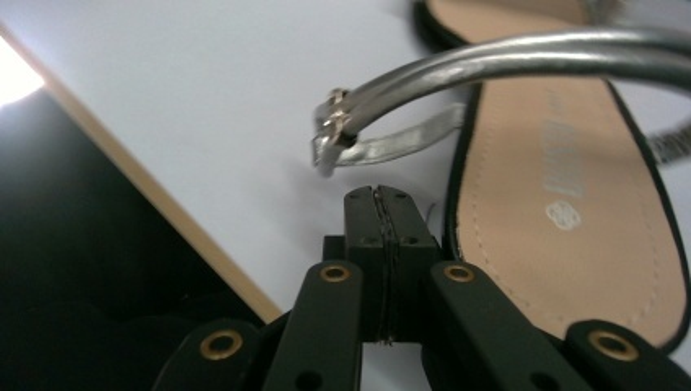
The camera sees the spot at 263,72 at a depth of 17.6cm.
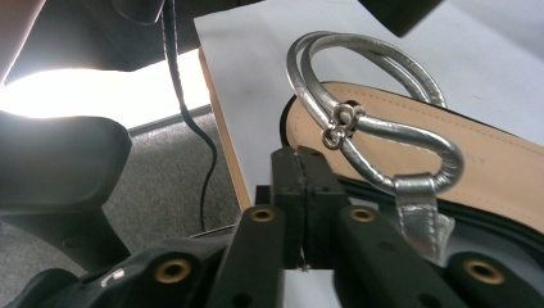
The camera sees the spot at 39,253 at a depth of 85.0cm.
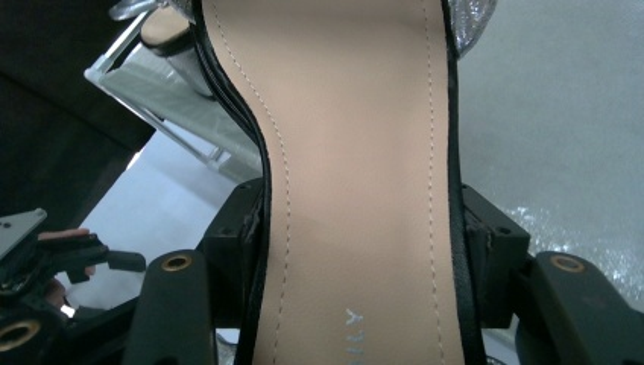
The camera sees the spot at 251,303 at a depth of 6.5cm.
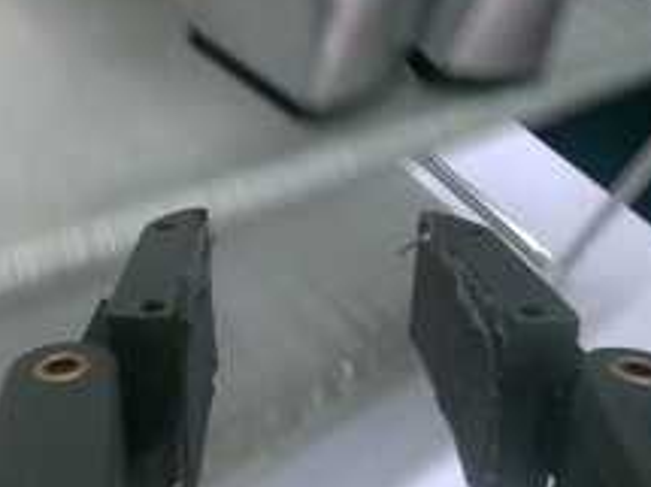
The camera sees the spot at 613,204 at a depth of 39.0cm.
